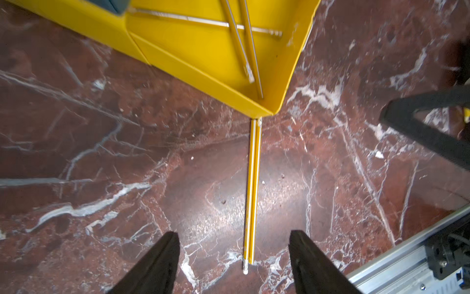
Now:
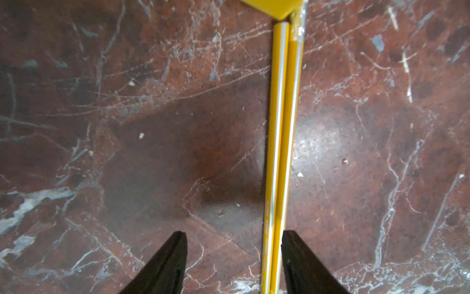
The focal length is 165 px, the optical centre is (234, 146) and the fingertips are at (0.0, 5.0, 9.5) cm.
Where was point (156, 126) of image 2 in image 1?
[199, 154]
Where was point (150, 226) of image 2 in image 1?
[185, 208]
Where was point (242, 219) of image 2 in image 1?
[234, 207]
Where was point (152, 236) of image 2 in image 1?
[185, 215]
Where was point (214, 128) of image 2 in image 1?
[225, 157]
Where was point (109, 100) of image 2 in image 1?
[181, 141]
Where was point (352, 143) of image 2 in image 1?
[285, 168]
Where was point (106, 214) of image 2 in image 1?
[163, 200]
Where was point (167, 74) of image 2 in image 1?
[208, 133]
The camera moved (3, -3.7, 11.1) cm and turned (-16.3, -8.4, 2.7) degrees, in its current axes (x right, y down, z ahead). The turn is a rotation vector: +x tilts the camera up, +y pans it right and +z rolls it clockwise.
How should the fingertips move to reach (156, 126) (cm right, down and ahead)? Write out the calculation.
Same point in image 1: (199, 154)
Lens distortion: small
With the camera's turn undone = (199, 154) rotated by (16.3, 8.4, -2.7) degrees = (223, 108)
Shift in x = 223 - 156 = 67 px
Pixels from centre = 223 - 234 = -11 px
Depth = (focal length * move right - pixels from centre * move ahead) / shift = (165 * 3 - (-11) * 11.1) / 67 = (495 - (-122.1)) / 67 = 617.1 / 67 = 9.2 cm
Right of the camera = (x - centre x) * depth / focal length = (156 - 234) * 9.2 / 165 = -4.3 cm
Down from the camera = (y - centre y) * depth / focal length = (126 - 146) * 9.2 / 165 = -1.1 cm
Offset = (right, down, depth) - fingertips = (-4.3, -1.1, 9.2) - (0.0, 5.0, 9.5) = (-4.3, -6.1, -0.3) cm
If I closed now, would that point be between the fingertips? no
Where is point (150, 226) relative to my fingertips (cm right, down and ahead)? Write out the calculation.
Same point in image 1: (185, 208)
Lens distortion: small
With the camera's turn undone = (185, 208) rotated by (16.3, 8.4, -2.7) degrees = (214, 159)
Shift in y = 159 - 226 = -67 px
Pixels from centre = 159 - 146 = 13 px
Depth = (focal length * move down - pixels from centre * move ahead) / shift = (165 * (-3.7) - 13 * 11.1) / (-67) = (-610.5 - 144.3) / (-67) = -754.8 / (-67) = 11.3 cm
Right of the camera ≈ -5.8 cm
Down from the camera ≈ 5.1 cm
Offset = (right, down, depth) - fingertips = (-5.8, 5.1, 11.3) - (0.0, 5.0, 9.5) = (-5.8, 0.1, 1.8) cm
If I closed now, would that point be between the fingertips? no
